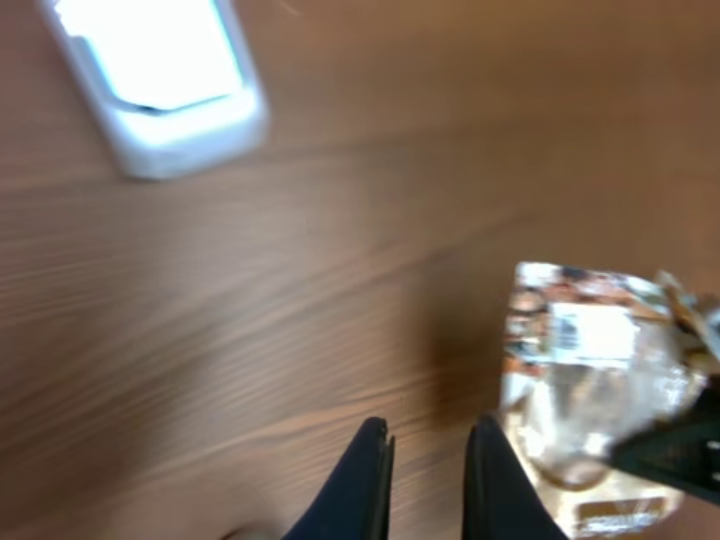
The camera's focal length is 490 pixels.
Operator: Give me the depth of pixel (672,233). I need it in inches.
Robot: roughly 22.4 inches
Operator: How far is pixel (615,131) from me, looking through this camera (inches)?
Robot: roughly 21.8 inches
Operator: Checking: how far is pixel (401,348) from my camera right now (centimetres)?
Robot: roughly 43.9 centimetres
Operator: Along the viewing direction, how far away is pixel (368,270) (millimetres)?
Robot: roughly 436 millimetres
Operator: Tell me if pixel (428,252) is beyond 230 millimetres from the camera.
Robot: yes
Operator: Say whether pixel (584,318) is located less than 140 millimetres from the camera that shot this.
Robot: no
